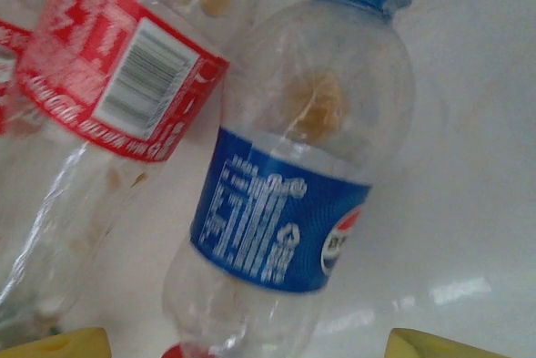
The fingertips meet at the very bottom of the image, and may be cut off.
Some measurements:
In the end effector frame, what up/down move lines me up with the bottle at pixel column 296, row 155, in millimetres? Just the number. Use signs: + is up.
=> 42
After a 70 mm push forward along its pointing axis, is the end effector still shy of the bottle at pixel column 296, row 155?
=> No
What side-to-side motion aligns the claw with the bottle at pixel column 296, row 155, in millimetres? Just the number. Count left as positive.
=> -14
